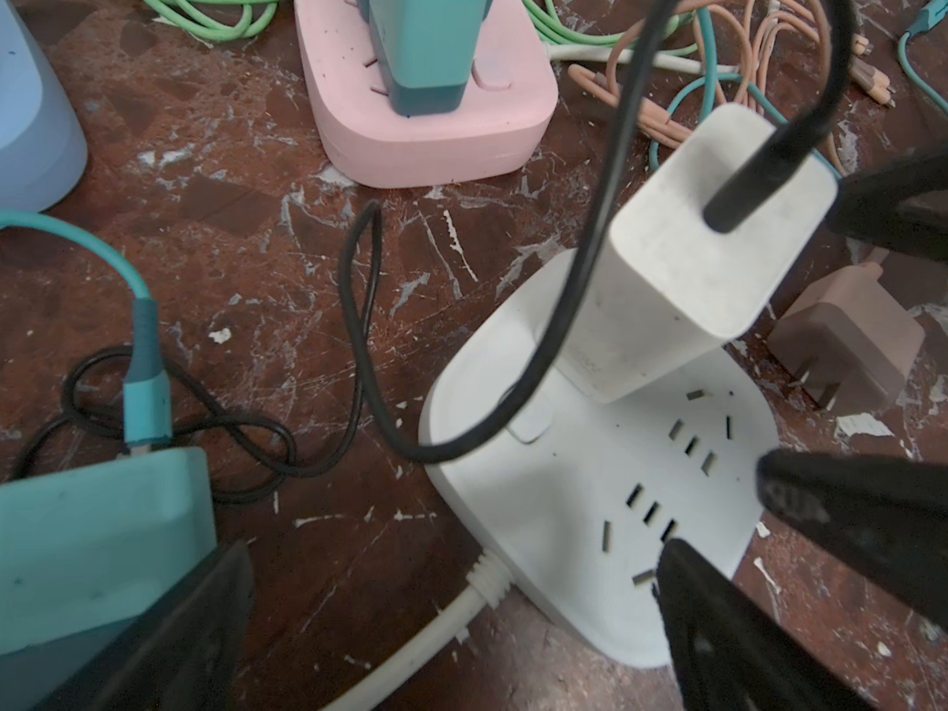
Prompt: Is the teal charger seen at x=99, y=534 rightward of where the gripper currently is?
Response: No.

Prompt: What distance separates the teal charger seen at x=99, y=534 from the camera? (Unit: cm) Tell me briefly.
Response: That's 9.9 cm.

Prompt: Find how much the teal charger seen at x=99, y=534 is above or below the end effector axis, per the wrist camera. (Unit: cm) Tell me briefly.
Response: A correction of 0.2 cm up.

